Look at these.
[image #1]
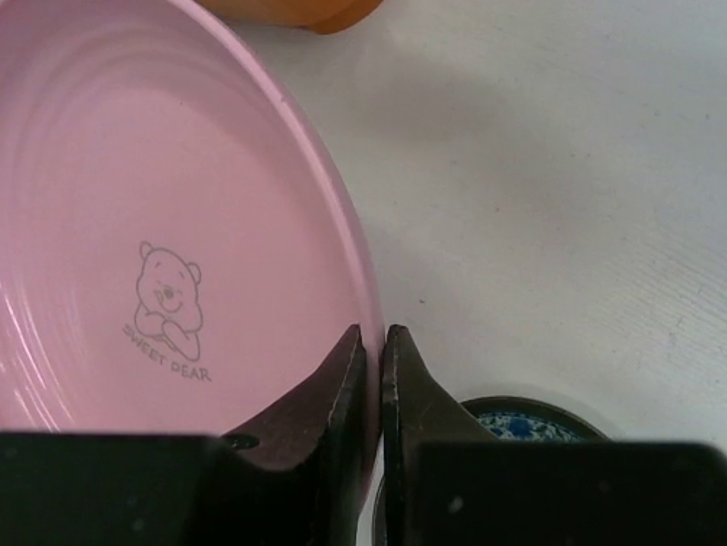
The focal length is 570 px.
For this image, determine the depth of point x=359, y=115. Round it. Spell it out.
Thirty-eight centimetres
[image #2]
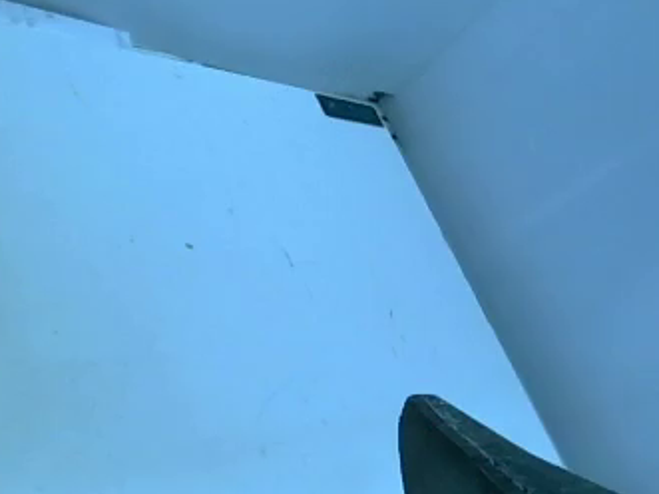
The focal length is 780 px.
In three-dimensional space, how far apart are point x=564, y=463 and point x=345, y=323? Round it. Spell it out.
Thirty-five centimetres
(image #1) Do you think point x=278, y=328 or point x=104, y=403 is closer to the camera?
Point x=278, y=328
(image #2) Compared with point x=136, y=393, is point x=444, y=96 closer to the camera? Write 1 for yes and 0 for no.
0
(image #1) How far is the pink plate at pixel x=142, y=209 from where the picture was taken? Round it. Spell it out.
Nineteen centimetres
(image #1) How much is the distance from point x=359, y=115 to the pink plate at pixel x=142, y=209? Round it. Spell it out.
Twenty-one centimetres
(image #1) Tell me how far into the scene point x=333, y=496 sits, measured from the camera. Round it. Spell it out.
Seven centimetres
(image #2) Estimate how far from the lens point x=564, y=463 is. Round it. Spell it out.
Eighty-nine centimetres
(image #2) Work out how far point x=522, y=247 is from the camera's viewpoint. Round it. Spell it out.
Ninety-five centimetres
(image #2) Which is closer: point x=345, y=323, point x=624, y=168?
Point x=345, y=323
